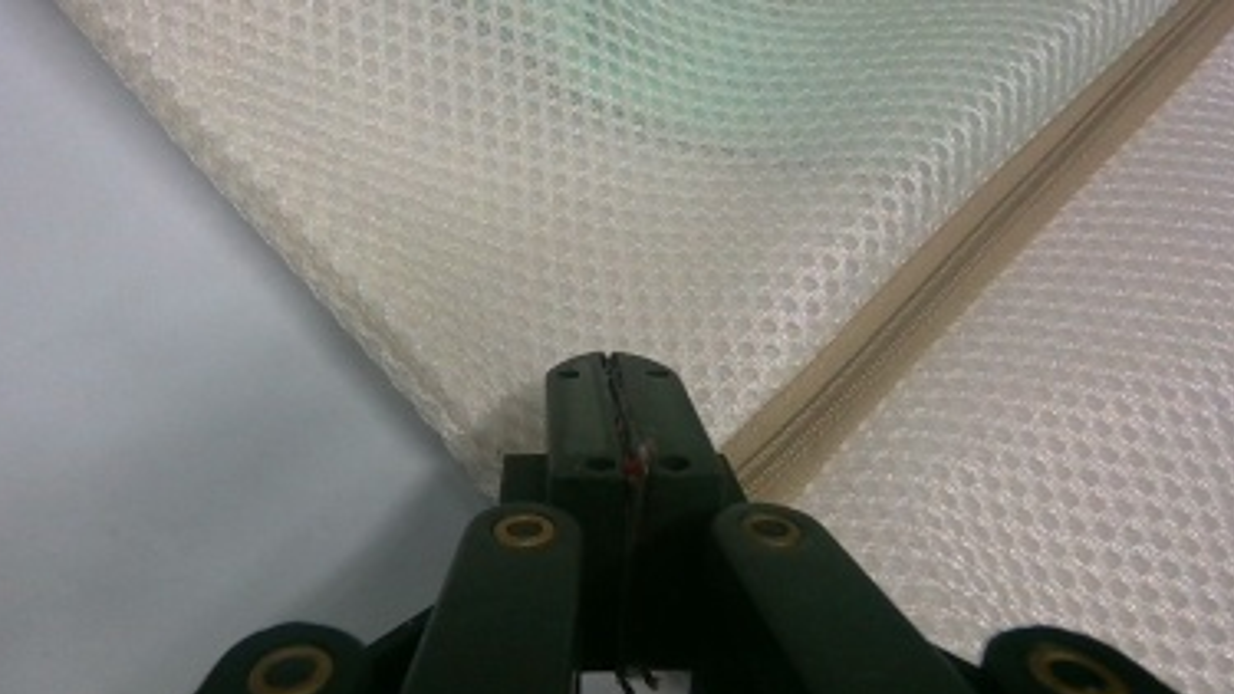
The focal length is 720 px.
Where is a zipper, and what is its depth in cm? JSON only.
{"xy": [978, 248], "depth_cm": 13.8}
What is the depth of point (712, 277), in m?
0.125
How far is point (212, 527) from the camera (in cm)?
10.1
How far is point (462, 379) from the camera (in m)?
0.110
